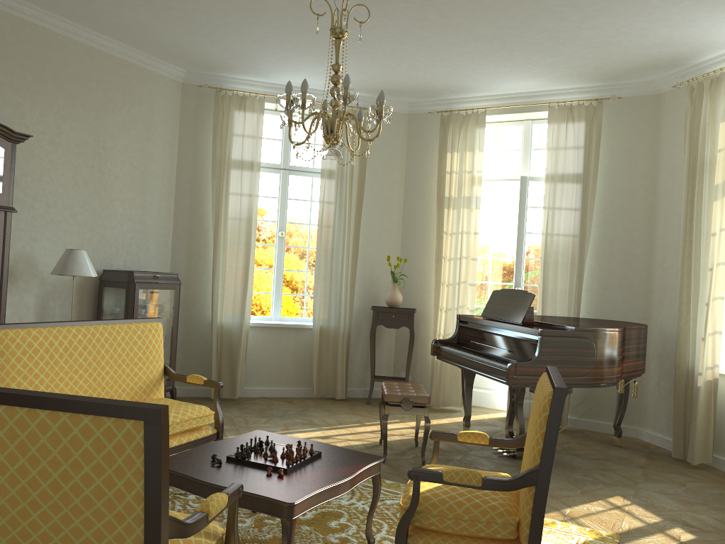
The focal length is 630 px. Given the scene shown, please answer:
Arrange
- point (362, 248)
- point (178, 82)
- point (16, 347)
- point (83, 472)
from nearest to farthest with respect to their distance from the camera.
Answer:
1. point (83, 472)
2. point (16, 347)
3. point (178, 82)
4. point (362, 248)

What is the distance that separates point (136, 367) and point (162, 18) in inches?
123

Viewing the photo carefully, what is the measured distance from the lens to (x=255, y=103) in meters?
7.05

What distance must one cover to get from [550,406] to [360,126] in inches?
77.6

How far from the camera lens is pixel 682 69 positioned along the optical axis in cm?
593

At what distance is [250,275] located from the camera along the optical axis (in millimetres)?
7048

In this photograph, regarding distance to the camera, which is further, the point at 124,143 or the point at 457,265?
the point at 457,265

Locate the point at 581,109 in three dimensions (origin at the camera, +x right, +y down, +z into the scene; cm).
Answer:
(229, -170, 657)

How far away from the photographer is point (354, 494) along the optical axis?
4208 millimetres

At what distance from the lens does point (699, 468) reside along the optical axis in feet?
17.6

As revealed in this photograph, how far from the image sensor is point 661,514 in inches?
165

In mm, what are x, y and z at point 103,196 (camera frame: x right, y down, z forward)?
(-2548, -740, 6164)

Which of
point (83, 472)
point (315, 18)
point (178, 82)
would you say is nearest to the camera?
point (83, 472)

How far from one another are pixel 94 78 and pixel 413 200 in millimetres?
3720

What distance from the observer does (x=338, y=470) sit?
3.15 metres

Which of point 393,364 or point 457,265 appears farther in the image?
point 393,364

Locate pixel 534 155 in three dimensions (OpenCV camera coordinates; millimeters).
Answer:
(1998, -1349, 7275)

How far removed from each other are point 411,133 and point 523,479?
19.0 feet

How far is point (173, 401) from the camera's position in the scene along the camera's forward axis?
4.11 m

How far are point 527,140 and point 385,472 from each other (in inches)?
170

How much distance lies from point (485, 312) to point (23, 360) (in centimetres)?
372

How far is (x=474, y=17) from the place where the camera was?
5.05 meters

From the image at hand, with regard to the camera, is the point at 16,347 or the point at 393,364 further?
the point at 393,364
